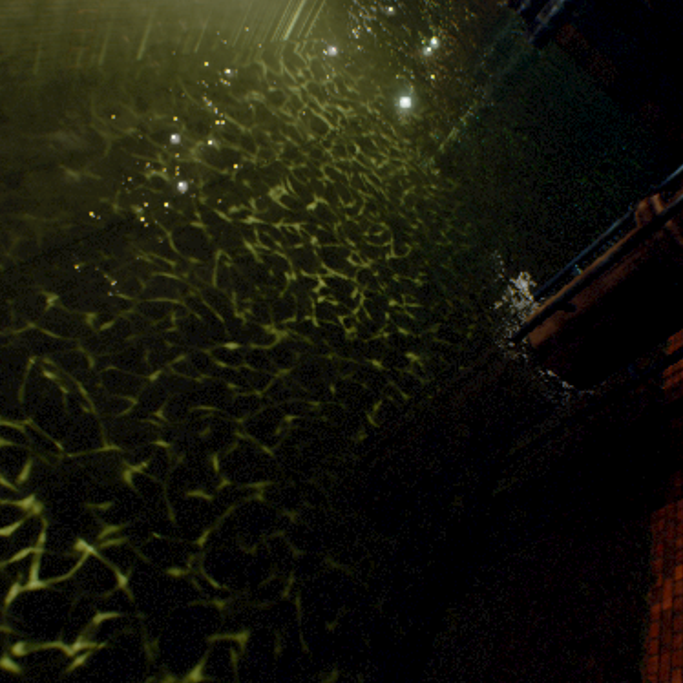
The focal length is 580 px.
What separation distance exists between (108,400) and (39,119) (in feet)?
15.8

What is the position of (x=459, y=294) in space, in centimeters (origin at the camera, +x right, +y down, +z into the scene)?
(281, -108, 1409)

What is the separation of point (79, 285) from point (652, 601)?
8088mm

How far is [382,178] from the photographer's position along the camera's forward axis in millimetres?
16242

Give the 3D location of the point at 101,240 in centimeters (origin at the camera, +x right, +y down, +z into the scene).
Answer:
(-381, -159, 932)

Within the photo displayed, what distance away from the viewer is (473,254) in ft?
52.6

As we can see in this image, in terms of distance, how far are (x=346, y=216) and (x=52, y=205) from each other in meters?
6.81

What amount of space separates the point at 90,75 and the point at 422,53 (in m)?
12.8

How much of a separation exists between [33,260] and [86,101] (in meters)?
3.42

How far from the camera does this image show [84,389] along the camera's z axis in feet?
25.4

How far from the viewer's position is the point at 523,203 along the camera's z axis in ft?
63.2

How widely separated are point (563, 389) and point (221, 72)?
10.7m

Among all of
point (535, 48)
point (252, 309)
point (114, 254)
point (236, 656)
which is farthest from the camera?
point (535, 48)

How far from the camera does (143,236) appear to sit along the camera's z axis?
9862mm

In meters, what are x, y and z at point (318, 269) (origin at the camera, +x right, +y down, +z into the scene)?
(-0.48, -1.47, 12.22)

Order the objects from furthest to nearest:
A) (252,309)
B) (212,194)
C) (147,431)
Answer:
1. (212,194)
2. (252,309)
3. (147,431)

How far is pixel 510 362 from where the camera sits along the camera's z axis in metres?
6.39

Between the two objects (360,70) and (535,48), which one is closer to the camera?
(535,48)

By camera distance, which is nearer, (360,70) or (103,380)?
(103,380)

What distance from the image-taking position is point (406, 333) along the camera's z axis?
12.2m

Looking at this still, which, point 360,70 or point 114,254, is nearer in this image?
point 114,254

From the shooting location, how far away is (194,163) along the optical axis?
11.6 m

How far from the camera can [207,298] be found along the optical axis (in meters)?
10.0
